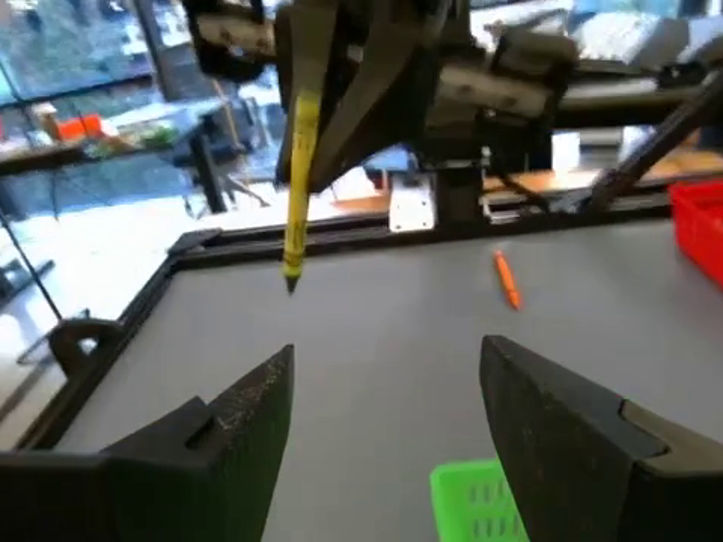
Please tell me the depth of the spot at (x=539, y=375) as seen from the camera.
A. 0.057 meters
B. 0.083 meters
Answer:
B
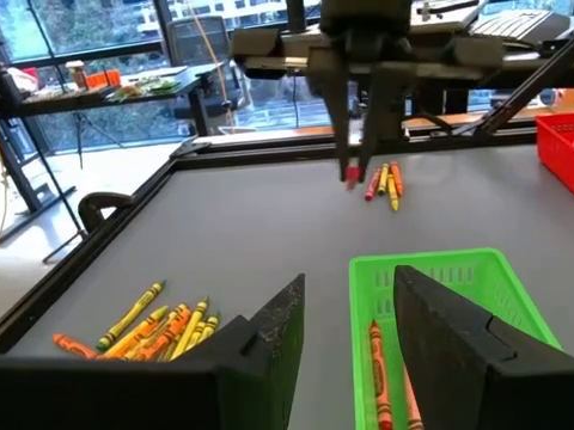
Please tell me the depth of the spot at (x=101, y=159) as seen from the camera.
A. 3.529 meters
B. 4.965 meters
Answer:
A
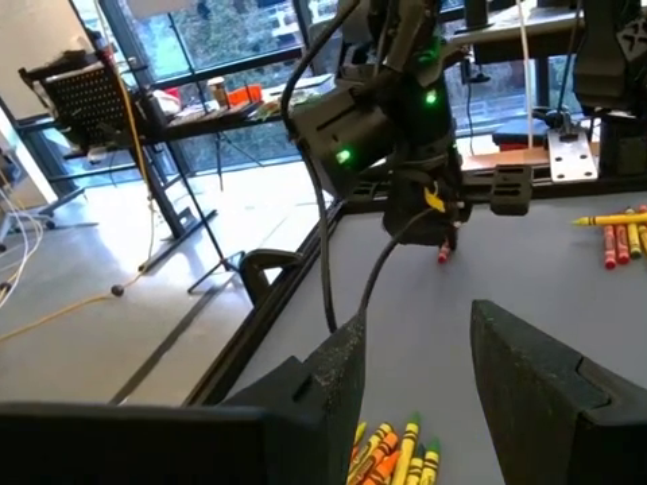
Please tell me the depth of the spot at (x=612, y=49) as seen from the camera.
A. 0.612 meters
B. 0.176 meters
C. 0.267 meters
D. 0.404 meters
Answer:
D
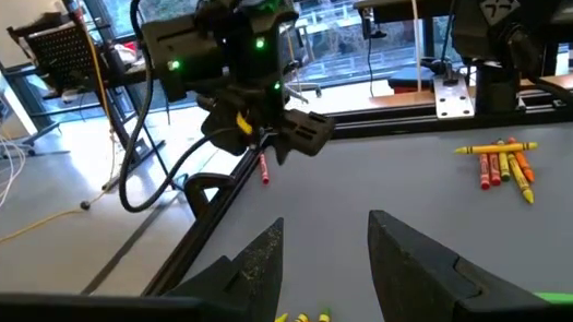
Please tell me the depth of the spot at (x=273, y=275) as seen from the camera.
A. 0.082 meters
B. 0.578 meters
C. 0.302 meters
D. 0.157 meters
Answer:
A
